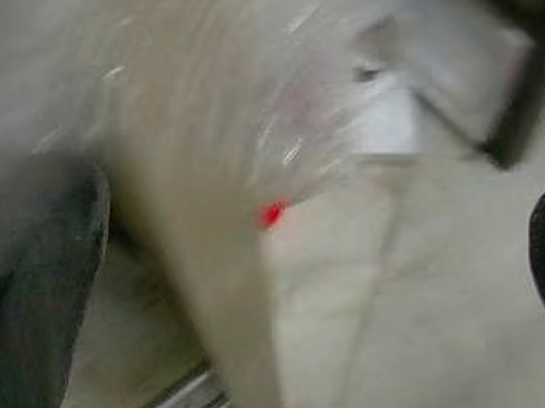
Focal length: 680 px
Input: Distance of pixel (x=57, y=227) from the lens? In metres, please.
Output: 0.080 m
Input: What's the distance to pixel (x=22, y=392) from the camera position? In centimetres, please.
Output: 7.5 cm
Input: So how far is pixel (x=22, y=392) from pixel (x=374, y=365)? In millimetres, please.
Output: 755 mm
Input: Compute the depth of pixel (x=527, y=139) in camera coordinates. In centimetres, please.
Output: 86.9 cm
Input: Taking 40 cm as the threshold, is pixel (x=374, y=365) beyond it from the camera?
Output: Yep
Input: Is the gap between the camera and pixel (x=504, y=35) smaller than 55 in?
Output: Yep
